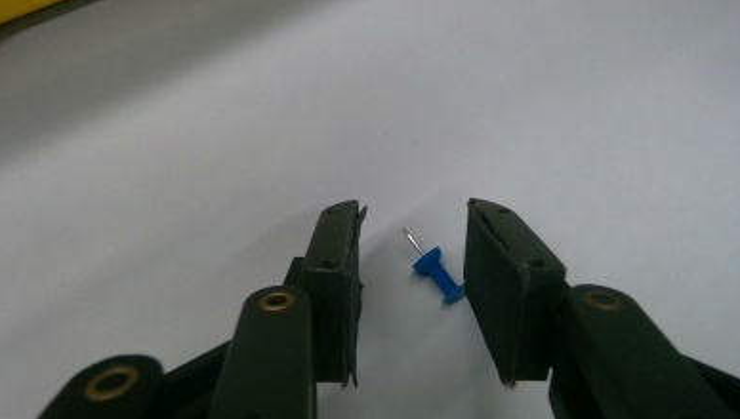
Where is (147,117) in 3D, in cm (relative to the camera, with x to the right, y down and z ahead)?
(-7.6, -3.1, 14.0)

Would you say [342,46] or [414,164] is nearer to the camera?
[414,164]

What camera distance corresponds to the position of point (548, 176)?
0.13m

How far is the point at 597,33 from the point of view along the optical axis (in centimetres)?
15.6

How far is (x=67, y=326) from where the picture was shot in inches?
4.30

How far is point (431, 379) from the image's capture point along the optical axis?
0.10 m

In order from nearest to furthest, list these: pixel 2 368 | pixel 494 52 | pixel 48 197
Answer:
pixel 2 368
pixel 48 197
pixel 494 52

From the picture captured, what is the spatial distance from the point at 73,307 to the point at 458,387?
0.342 ft

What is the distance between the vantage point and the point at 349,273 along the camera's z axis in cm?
7.7

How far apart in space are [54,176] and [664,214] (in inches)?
7.39

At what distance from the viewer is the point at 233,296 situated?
0.369 ft

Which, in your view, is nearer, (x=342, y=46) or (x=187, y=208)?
(x=187, y=208)

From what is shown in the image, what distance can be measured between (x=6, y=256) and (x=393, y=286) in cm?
11.1

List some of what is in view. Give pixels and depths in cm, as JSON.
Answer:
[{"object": "white table", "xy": [584, 107], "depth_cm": 14.0}, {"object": "small blue pushpin", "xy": [437, 273], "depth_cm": 11.0}]

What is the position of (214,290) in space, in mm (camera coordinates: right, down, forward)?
(-43, 22, 113)

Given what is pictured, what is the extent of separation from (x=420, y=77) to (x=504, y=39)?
0.04 m

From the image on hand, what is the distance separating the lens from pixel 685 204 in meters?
0.12

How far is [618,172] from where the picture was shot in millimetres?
128
